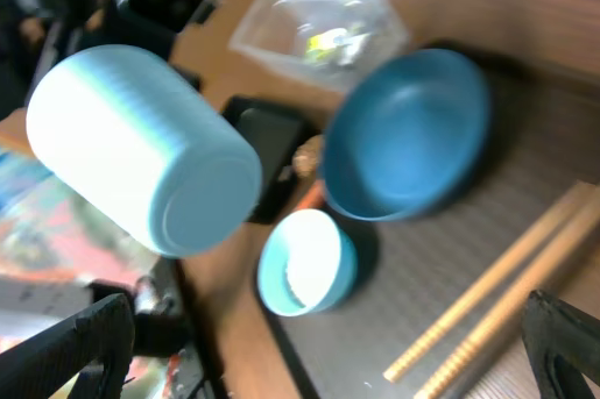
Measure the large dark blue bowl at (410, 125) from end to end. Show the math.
Real size ≈ 20.0 cm
Endpoints: (353, 217), (461, 56)
Size in the image = √((461 - 353)² + (217 - 56)²) = 194 px
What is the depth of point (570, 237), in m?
0.291
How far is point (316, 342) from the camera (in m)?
0.419
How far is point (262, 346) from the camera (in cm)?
47.3
